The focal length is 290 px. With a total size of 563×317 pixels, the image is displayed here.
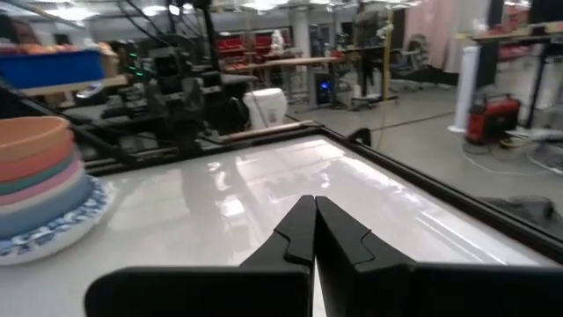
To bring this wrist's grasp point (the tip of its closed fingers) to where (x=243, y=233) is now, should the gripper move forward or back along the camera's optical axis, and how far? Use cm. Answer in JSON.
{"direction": "forward", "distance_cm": 30.9}

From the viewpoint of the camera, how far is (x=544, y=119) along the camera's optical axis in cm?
323.6

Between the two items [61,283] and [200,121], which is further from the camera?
[200,121]

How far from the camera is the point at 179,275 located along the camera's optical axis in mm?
34

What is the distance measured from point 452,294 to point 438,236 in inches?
15.22

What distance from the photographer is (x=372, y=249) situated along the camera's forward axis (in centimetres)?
6.4

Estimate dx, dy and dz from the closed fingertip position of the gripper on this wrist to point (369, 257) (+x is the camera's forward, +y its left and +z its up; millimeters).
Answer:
(-49, -8, -2)

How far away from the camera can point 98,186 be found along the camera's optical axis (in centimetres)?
46.7

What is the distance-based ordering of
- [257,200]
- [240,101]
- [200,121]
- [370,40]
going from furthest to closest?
[370,40] > [240,101] > [200,121] > [257,200]

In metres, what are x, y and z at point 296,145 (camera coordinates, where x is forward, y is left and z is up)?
(0.786, -0.030, 0.040)

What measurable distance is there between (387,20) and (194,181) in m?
5.626

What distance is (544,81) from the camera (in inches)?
123.99

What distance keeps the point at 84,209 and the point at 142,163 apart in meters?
0.339

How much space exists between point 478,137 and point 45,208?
3830 millimetres

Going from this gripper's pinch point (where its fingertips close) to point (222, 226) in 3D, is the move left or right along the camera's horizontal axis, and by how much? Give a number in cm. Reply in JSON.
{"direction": "left", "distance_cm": 10.9}

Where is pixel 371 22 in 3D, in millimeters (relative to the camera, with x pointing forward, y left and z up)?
(5227, -1600, 2549)

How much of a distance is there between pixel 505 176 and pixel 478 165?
0.919ft

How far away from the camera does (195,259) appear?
37.3 cm

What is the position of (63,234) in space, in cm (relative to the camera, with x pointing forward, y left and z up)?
(38.6, 30.5, -10.2)

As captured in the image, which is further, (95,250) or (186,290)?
(95,250)

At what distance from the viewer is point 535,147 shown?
2990 mm

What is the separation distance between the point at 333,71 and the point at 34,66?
15.151 feet

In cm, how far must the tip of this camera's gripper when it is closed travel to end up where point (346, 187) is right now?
42.3

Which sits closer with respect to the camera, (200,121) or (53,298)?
(53,298)

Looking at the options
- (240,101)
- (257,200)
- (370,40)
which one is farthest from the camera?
(370,40)

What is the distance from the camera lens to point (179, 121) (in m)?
0.695

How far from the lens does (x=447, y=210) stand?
41.9cm
